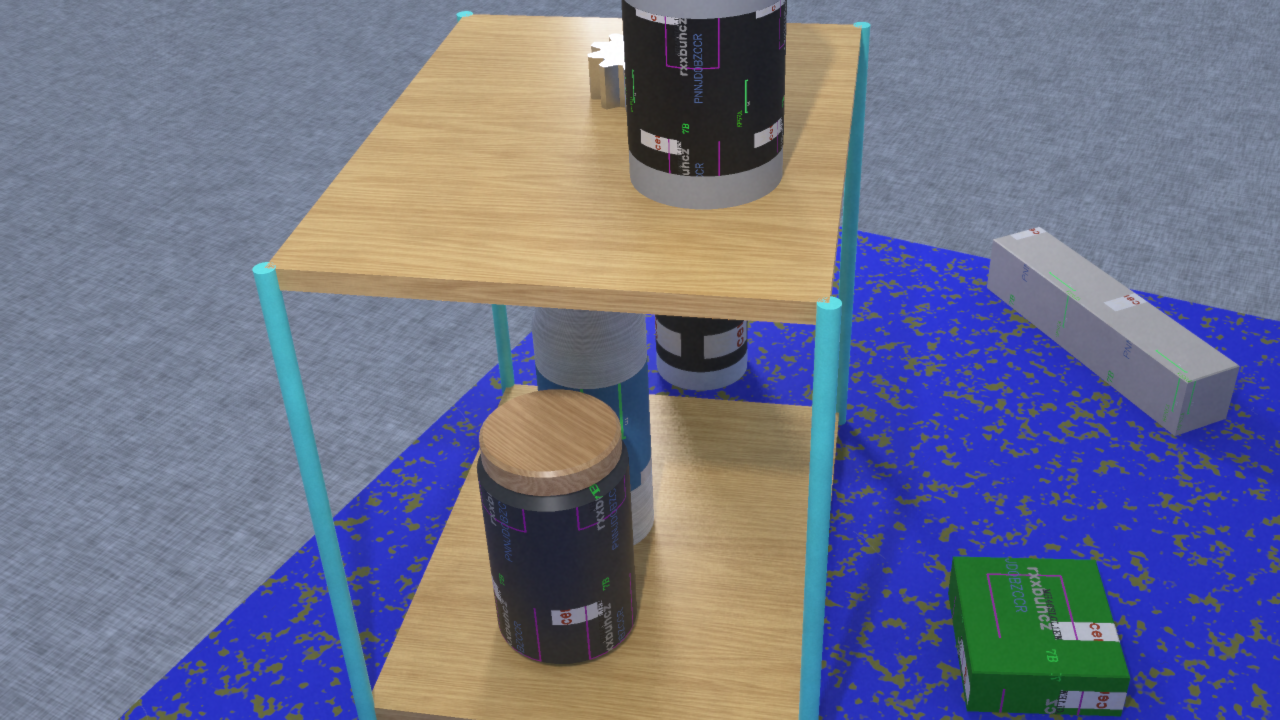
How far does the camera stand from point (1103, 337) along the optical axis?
2.871ft

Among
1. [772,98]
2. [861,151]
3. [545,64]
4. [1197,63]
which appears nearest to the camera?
[772,98]

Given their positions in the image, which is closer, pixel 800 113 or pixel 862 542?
pixel 800 113

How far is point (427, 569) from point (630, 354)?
177 mm

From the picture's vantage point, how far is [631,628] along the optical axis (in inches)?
27.44

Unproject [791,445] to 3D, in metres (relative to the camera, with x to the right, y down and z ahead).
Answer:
(0.094, 0.053, 0.827)

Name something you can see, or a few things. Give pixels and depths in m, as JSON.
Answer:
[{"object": "jar", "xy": [558, 525], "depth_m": 0.626}]

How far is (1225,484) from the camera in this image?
0.80 metres

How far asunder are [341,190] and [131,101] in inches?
119.27

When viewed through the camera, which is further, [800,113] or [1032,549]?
[1032,549]

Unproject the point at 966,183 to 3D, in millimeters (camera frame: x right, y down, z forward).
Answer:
(684, -370, 2798)

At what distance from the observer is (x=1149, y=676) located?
2.225ft

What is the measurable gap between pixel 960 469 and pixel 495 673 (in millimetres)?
316

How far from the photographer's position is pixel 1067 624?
26.39 inches

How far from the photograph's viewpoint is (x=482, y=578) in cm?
74.1

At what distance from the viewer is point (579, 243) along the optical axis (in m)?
0.53

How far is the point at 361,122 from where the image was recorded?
3.17m

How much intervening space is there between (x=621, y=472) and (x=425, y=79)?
222 mm
